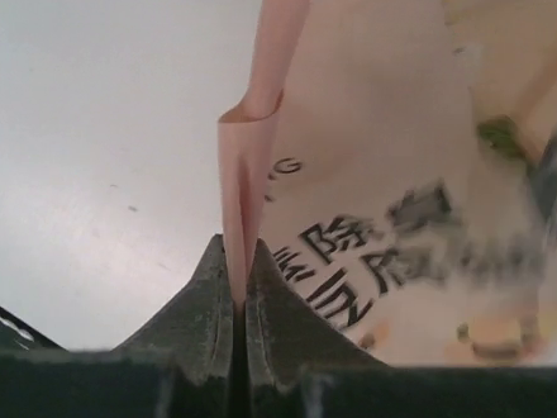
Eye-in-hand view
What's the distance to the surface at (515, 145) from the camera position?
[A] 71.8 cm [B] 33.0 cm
[B] 33.0 cm
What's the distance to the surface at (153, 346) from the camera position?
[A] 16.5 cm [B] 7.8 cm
[B] 7.8 cm
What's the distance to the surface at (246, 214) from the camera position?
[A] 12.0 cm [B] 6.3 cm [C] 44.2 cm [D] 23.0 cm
[A] 12.0 cm
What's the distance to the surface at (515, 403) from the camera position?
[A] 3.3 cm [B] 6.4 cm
[A] 3.3 cm
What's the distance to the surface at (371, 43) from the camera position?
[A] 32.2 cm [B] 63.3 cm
[A] 32.2 cm
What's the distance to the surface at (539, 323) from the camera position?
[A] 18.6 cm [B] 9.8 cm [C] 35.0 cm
[C] 35.0 cm
